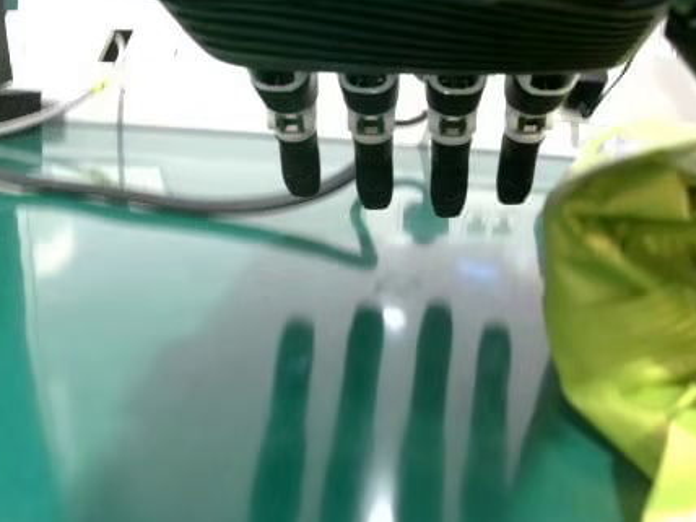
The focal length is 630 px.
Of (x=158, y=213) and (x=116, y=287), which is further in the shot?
(x=158, y=213)

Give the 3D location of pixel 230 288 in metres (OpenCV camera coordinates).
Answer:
(-0.034, 0.008, 0.183)

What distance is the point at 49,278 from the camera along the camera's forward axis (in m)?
0.18

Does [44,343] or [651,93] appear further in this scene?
[651,93]

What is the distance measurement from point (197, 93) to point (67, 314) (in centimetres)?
37.9

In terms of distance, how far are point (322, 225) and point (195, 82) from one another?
0.32 metres

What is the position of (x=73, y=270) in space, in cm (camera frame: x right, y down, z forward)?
(-8.3, 0.4, 18.2)

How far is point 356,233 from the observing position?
236 millimetres

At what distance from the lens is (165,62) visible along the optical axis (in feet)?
1.69

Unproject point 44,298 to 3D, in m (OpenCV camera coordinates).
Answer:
(-0.084, 0.012, 0.165)

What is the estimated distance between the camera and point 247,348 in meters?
0.15

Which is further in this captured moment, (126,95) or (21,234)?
(126,95)

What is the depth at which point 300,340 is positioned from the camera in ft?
0.53

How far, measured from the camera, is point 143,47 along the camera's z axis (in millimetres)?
522

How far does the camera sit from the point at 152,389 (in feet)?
0.45

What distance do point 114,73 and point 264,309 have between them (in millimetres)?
417

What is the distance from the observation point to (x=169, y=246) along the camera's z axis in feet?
0.67

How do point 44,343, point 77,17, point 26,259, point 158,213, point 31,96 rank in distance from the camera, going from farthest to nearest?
1. point 77,17
2. point 31,96
3. point 158,213
4. point 26,259
5. point 44,343

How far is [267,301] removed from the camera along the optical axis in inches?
7.00

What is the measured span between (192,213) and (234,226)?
19mm

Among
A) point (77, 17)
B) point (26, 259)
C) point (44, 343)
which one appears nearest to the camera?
point (44, 343)

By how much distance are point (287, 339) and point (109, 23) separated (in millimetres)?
494

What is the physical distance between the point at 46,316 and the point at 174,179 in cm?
15.8
